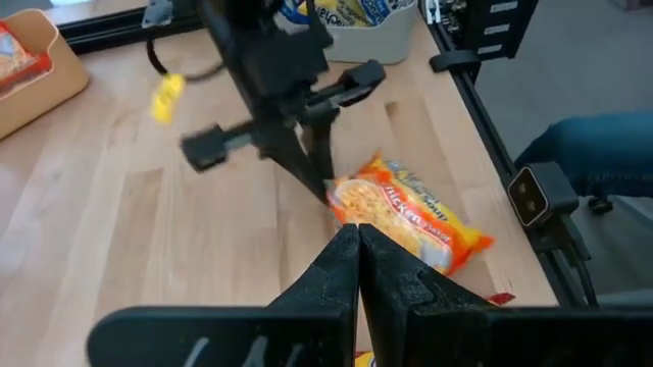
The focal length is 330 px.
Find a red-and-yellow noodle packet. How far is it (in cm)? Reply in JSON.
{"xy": [382, 198], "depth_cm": 29.3}
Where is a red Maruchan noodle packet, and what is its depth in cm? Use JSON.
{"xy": [23, 65], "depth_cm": 47.0}
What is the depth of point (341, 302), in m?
0.060
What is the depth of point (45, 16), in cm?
47.4
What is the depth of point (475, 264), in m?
0.293
